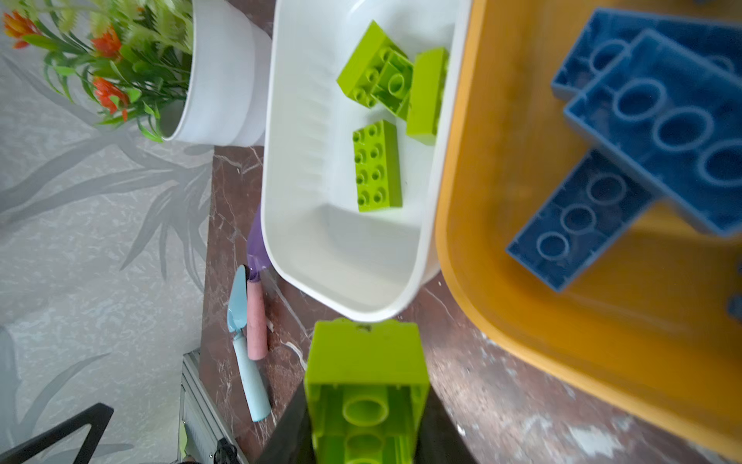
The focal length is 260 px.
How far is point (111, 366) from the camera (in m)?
0.507
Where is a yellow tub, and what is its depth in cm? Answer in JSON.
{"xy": [637, 334], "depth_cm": 12.2}
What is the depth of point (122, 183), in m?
0.445
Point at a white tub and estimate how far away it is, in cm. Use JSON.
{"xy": [361, 261], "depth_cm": 23.9}
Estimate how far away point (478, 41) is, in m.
0.113
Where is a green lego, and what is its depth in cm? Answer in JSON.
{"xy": [367, 384], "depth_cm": 6.5}
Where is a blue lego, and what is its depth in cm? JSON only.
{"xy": [593, 207], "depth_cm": 12.3}
